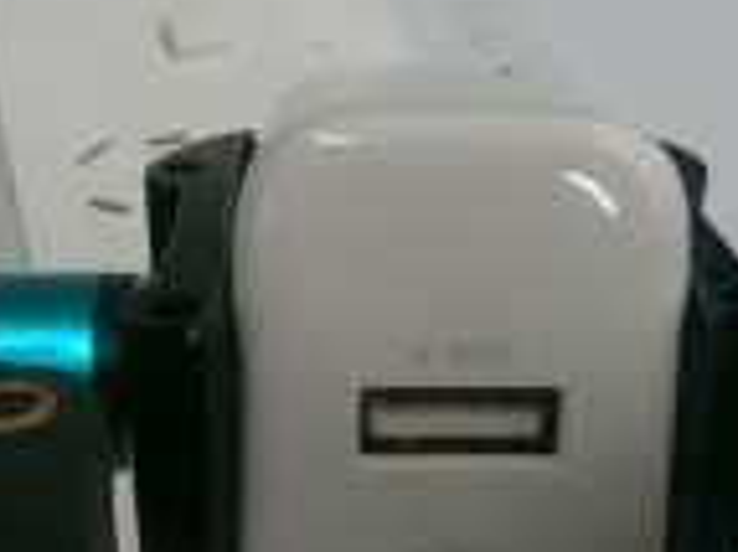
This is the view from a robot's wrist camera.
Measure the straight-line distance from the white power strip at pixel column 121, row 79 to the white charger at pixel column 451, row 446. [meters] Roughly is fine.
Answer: 0.16
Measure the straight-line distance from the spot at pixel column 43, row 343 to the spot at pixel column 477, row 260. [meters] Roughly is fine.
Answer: 0.03
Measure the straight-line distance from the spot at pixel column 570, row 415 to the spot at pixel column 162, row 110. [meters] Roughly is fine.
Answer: 0.16
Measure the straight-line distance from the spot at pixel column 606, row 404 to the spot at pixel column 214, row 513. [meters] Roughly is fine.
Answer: 0.03
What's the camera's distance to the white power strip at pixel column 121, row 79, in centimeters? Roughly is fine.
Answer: 23
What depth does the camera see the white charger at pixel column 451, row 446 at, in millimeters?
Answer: 82
